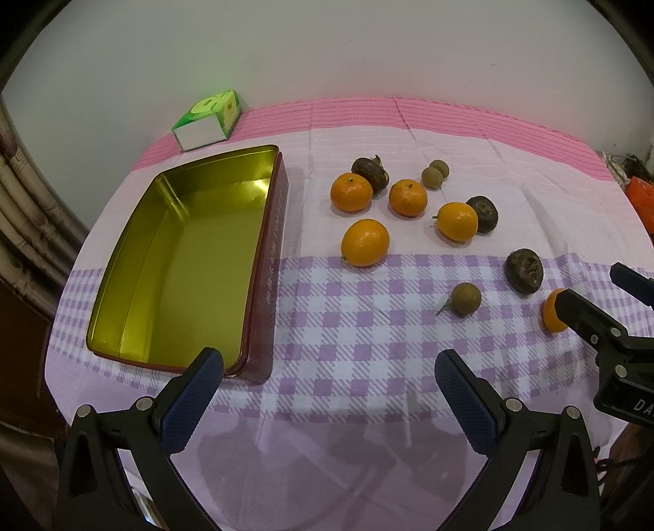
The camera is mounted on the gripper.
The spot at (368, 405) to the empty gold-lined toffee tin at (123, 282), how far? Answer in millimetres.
259 mm.

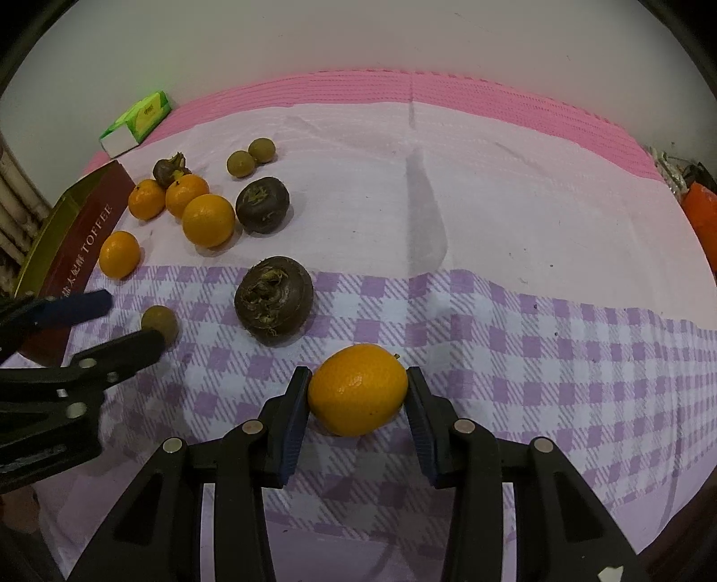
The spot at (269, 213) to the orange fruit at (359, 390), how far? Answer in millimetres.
121 mm.

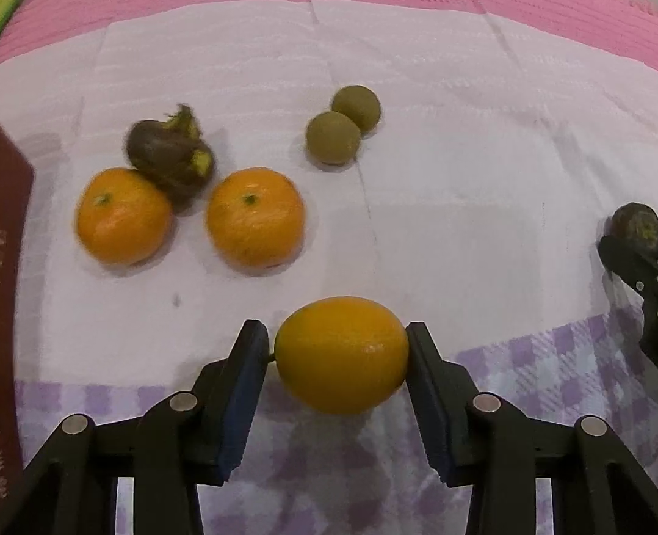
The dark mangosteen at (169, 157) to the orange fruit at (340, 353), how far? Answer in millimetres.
96 mm.

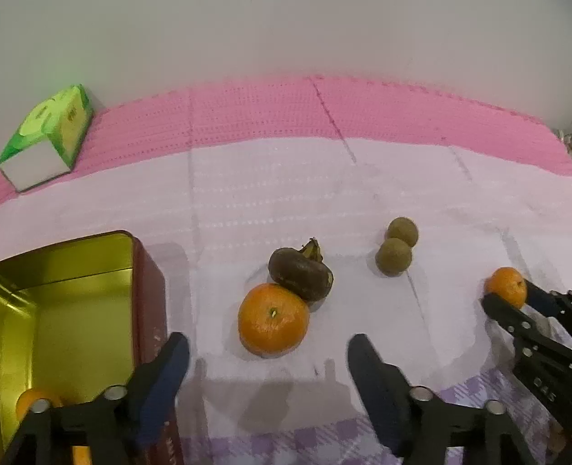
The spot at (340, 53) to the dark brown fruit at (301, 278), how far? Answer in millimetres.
332 mm.

